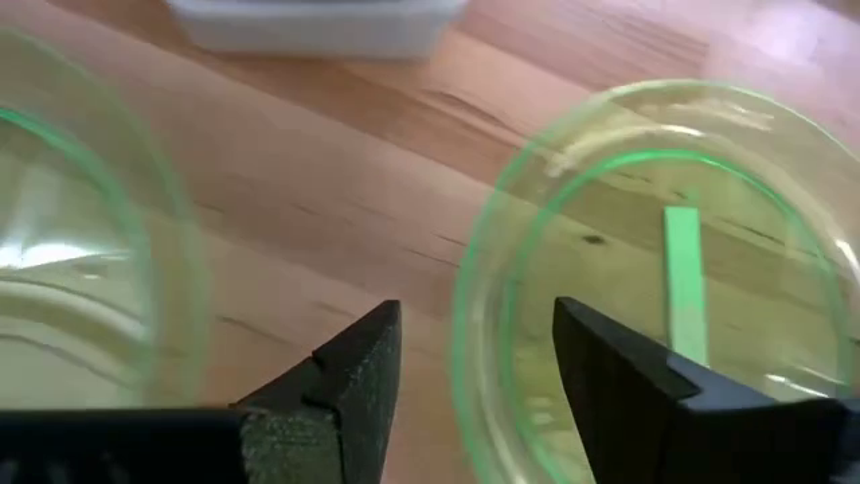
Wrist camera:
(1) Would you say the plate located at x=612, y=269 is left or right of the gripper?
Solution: right
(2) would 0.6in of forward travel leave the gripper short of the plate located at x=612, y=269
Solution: yes
